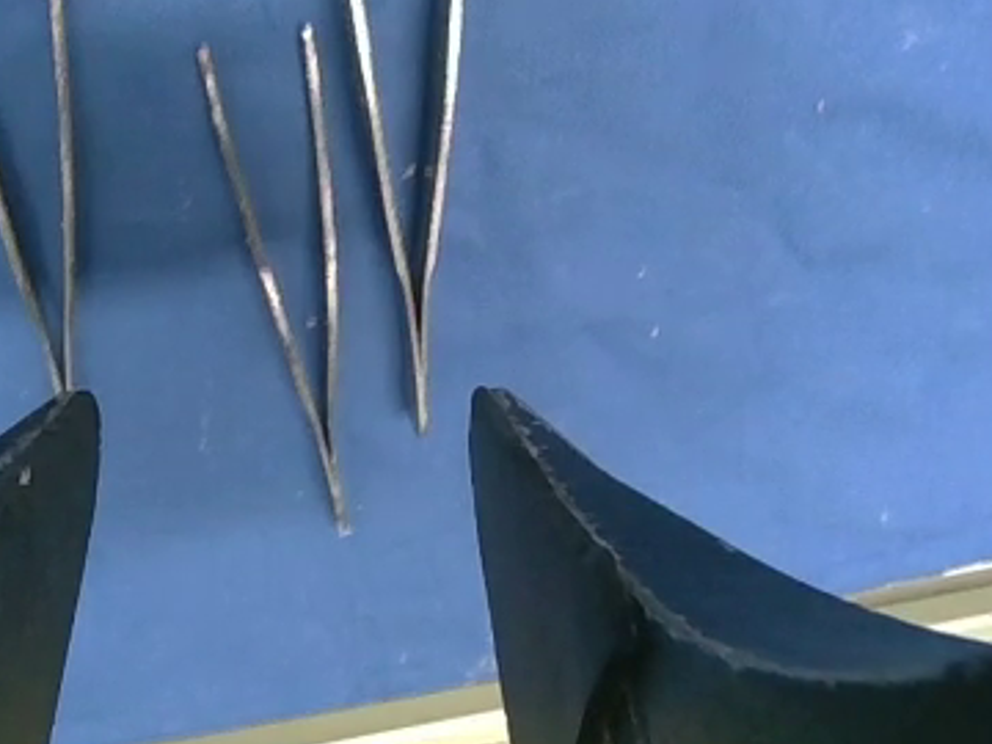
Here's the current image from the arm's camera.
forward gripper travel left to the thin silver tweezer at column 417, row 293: 3.6 cm.
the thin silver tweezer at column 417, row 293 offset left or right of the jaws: 2.1 cm to the right.
